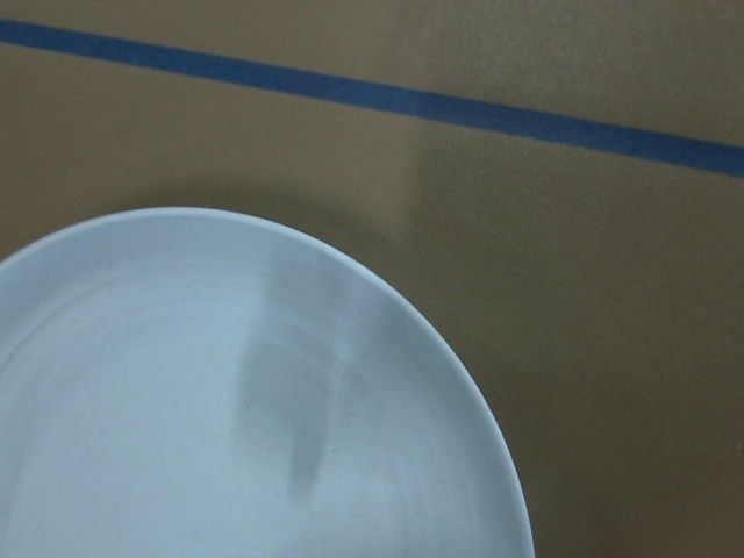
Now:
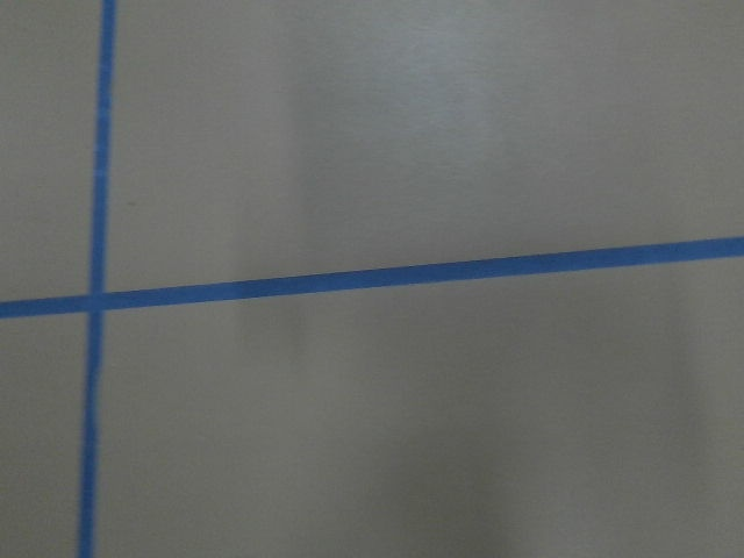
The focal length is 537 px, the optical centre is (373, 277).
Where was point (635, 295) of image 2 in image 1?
[639, 205]
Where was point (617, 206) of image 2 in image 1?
[658, 67]
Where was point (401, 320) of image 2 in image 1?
[297, 153]
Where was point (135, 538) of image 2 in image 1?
out of view
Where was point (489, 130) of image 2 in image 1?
out of view
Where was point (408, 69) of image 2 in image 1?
out of view
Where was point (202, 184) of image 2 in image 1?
out of view
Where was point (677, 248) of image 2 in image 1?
[727, 151]
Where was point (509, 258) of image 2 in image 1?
[474, 105]
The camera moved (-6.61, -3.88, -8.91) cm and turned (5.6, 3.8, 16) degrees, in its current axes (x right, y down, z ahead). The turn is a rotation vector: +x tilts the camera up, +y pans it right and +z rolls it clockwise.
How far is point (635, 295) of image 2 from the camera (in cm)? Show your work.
Same point in image 1: (639, 205)
Lens distortion: small
Without the rotation = (639, 205) rotated by (-5.6, -3.8, -16) degrees = (572, 196)
Parallax in y = 196 − 295 = -99 px
Pixels from centre = 196 − 277 = -81 px
Depth = (focal length × move down − pixels from centre × move ahead) ÷ parallax = (537 × (-3.88) − (-81) × (-8.91)) ÷ (-99) = (-2083.56 − 721.71) ÷ (-99) = -2805.27 ÷ (-99) = 28.3 cm
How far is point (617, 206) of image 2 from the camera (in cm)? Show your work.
Same point in image 1: (658, 67)
Lens distortion: small
Without the rotation = (658, 67) rotated by (-5.6, -3.8, -16) degrees = (548, 70)
Parallax in y = 70 − 206 = -136 px
Pixels from centre = 70 − 277 = -207 px
Depth = (focal length × move down − pixels from centre × move ahead) ÷ parallax = (537 × (-3.88) − (-207) × (-8.91)) ÷ (-136) = (-2083.56 − 1844.37) ÷ (-136) = -3927.93 ÷ (-136) = 28.9 cm
